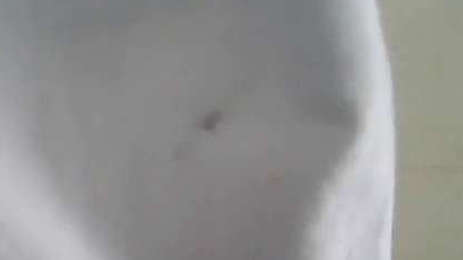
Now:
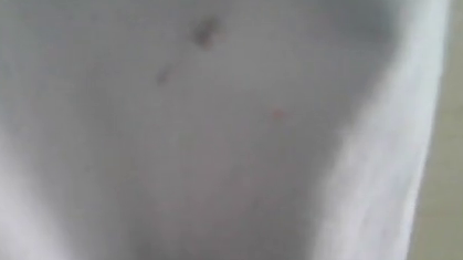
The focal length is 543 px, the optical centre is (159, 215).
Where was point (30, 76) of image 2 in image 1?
[91, 182]
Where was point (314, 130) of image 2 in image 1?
[297, 213]
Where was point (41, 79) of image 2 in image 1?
[99, 184]
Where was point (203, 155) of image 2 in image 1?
[215, 233]
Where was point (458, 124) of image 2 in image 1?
[409, 206]
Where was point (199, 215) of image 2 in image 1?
out of view
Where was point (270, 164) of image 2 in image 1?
[266, 239]
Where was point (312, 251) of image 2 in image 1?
out of view
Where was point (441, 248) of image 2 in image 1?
out of view
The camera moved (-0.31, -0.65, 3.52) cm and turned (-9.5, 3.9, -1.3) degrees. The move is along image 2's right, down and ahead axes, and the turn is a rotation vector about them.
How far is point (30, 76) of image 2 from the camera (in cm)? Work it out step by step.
Same point in image 1: (91, 182)
Lens distortion: small
Without the rotation = (91, 182) rotated by (9.5, -3.9, 1.3) degrees = (53, 87)
Disparity in x = 53 - 30 = 23 px
Pixels from centre = 53 - 159 = -106 px
Depth = (focal length · move right - pixels from centre · move ahead) / disparity = (543 · (-0.31) - (-106) · 3.52) / 23 = (-168.33 - (-373.12)) / 23 = 204.79 / 23 = 8.9 cm
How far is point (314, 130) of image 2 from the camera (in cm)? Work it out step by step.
Same point in image 1: (297, 213)
Lens distortion: small
Without the rotation = (297, 213) rotated by (9.5, -3.9, 1.3) degrees = (261, 125)
Disparity in x = 261 - 314 = -53 px
Pixels from centre = 261 - 159 = 102 px
Depth = (focal length · move right - pixels from centre · move ahead) / disparity = (543 · (-0.31) - 102 · 3.52) / (-53) = (-168.33 - 359.04) / (-53) = -527.37 / (-53) = 10.0 cm
